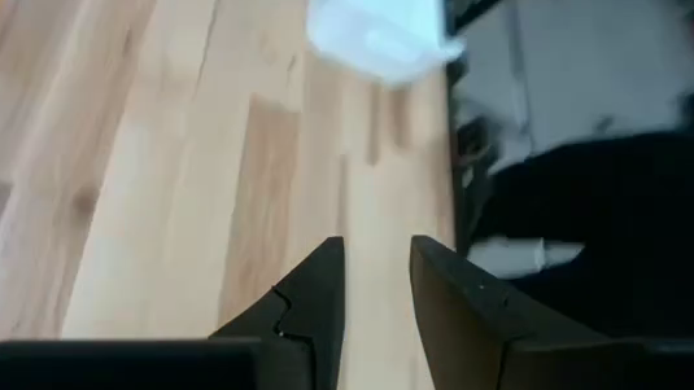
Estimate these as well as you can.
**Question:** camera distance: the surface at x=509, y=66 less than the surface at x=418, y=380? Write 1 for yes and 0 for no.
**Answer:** 0

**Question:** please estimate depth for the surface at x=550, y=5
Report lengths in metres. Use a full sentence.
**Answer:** Seen from the camera, the surface at x=550, y=5 lies at a depth of 2.93 m.

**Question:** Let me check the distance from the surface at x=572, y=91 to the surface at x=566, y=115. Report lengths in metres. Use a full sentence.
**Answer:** The 3D distance between the surface at x=572, y=91 and the surface at x=566, y=115 comes to 0.27 m.

